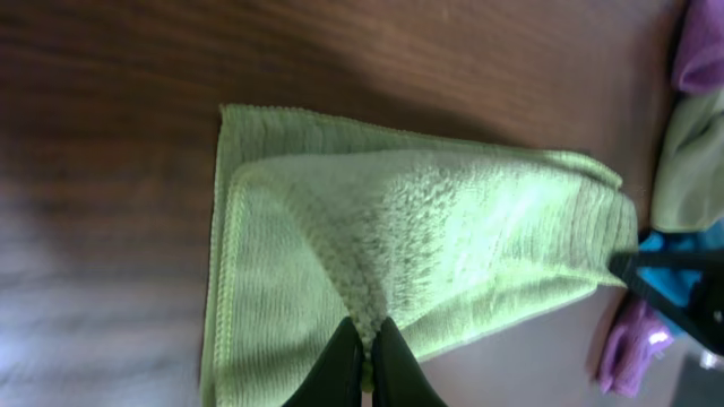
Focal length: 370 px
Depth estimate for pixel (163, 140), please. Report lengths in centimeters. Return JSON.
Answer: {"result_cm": 11.5}
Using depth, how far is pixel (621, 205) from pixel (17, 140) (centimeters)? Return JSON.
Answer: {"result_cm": 35.6}
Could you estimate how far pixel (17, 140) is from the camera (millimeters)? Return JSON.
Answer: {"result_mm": 95}
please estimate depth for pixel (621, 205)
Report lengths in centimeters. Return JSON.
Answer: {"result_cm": 29.2}
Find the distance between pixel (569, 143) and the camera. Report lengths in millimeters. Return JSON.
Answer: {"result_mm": 272}
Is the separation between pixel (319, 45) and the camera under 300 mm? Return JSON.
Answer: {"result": true}
